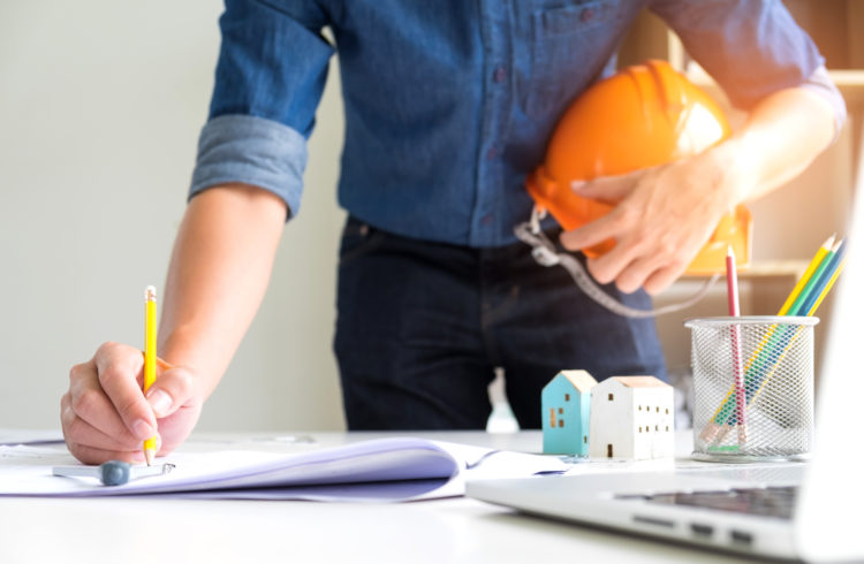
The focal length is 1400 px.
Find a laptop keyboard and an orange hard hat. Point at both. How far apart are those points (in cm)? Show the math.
Laptop keyboard: pixel (734, 500), depth ≈ 70.9 cm
Orange hard hat: pixel (634, 144), depth ≈ 147.5 cm
Gap in the image plane ≈ 26.3 cm
Depth gap = 147.5 - 70.9 = 76.6 cm
Distance = √(gap in the image plane² + depth gap²) = √(26.3² + 76.6²) = 81.0 cm
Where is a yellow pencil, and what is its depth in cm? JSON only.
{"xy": [149, 357], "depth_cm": 100.0}
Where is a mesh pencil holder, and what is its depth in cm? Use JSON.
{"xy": [752, 387], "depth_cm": 99.6}
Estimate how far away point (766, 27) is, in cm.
151.6
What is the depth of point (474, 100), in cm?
152.7
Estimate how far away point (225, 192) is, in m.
1.34
